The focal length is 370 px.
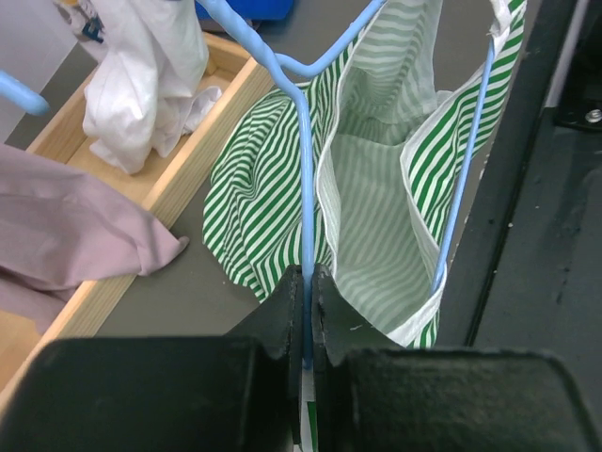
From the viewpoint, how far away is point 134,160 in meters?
0.464

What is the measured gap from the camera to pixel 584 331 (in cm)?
32.7

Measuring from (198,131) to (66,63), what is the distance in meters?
0.381

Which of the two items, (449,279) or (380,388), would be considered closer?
(380,388)

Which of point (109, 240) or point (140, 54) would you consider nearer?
point (140, 54)

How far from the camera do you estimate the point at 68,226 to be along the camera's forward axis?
1.244 feet

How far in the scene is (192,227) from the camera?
0.460 meters

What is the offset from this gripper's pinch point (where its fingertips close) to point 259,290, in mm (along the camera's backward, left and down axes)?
(-245, 51, 49)

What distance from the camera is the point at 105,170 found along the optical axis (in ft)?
1.695

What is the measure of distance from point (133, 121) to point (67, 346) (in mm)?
430

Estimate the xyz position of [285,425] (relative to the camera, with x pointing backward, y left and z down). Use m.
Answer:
(-0.065, 0.004, 0.035)

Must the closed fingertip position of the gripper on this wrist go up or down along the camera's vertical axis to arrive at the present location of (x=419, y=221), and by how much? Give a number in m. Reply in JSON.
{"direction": "up", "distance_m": 0.022}

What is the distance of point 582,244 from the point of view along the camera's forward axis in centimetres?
35.3

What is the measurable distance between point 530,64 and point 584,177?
0.163 m

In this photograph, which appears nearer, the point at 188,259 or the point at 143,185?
the point at 188,259

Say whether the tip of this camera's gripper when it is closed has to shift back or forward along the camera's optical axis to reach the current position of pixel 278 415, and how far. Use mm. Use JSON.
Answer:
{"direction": "back", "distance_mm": 91}

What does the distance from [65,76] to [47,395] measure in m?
0.755

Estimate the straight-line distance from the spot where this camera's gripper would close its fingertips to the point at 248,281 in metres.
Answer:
0.259

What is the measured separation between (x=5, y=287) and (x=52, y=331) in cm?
6.6

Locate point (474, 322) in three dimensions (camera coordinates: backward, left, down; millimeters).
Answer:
(-360, -167, 94)

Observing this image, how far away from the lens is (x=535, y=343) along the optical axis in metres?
0.333

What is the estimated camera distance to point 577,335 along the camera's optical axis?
0.327 meters

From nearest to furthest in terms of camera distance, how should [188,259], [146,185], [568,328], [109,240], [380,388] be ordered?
[380,388] < [568,328] < [109,240] < [188,259] < [146,185]

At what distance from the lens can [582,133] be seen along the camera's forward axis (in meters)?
0.391

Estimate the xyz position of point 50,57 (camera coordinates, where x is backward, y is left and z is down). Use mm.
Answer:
(-619, 436, -287)

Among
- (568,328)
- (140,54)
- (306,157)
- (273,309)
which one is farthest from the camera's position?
(140,54)

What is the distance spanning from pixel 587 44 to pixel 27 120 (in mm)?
800
